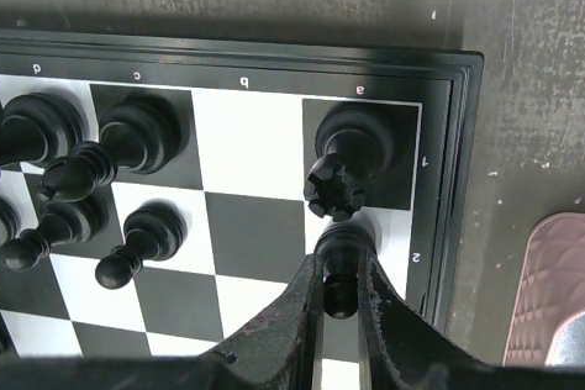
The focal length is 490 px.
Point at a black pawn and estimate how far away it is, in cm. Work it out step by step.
Position in the image: (154, 230)
Opposite edges: (97, 268), (181, 217)
Span in the image = √((181 − 97)² + (268 − 217)²) = 98 px
True span ≈ 3.3 cm
Depth = focal length × true span / span in the image = 490 × 3.3 / 98 = 16.5 cm
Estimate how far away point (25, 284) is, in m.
0.20
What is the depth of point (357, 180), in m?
0.12
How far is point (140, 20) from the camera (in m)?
0.16
